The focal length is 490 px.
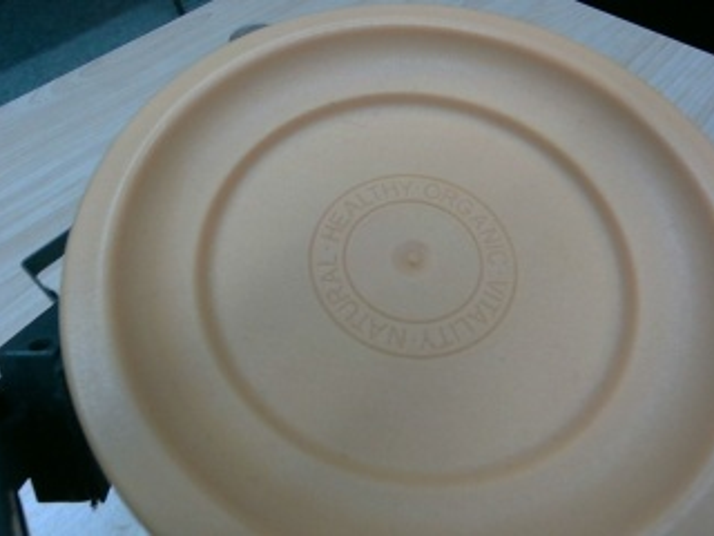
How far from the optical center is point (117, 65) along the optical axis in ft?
1.398

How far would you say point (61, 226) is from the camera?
32.5 centimetres

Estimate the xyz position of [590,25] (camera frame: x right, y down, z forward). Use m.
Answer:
(0.214, -0.223, 0.448)

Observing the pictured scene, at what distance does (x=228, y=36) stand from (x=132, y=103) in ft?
0.380

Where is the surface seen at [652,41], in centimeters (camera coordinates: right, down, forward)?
(26.1, -20.0, 43.3)

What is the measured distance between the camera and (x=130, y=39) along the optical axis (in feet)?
5.083

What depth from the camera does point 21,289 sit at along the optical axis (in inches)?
11.71

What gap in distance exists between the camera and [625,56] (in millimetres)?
421

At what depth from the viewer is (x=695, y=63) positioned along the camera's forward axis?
415mm

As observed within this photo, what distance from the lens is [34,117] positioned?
0.388m

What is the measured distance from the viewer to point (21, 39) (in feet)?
5.108

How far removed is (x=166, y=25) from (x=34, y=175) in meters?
0.203

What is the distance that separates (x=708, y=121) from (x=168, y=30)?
18.54 inches
